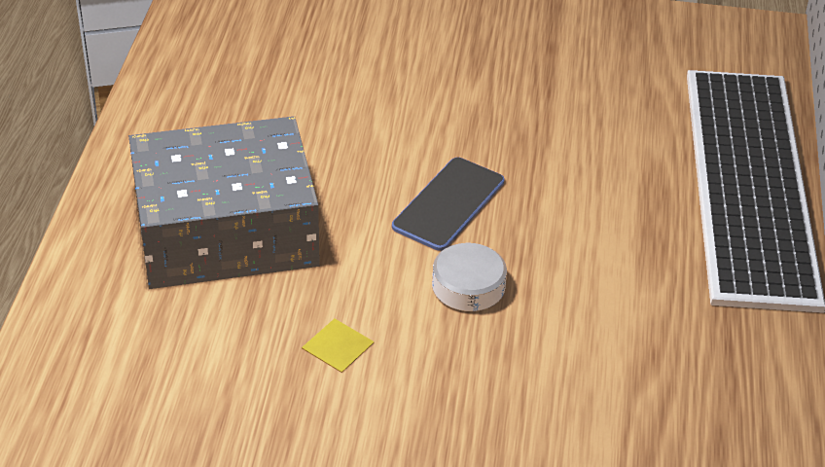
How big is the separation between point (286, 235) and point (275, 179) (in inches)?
2.61

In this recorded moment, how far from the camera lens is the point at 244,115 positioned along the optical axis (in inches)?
78.76

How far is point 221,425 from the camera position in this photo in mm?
1622

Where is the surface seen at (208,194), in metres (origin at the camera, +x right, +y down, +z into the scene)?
(-0.231, -0.045, 1.740)

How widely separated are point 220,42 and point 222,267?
1.522 ft

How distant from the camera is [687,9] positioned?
2.205 metres

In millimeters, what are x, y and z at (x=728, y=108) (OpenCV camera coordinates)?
(415, -164, 2018)

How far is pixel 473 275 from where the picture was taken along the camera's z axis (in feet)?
5.732

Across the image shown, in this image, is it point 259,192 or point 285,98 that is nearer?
point 259,192

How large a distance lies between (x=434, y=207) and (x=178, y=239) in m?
0.327

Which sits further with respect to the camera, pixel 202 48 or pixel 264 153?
pixel 202 48

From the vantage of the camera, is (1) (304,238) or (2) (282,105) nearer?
(1) (304,238)

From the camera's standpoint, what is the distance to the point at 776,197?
1.889m

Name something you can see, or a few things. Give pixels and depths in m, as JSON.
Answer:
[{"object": "phone", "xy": [448, 203], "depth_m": 1.875}, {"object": "can", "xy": [469, 276], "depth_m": 1.746}]

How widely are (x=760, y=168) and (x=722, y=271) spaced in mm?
201

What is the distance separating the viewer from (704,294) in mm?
1786

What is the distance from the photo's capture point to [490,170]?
192.2 cm

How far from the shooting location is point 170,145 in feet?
5.904
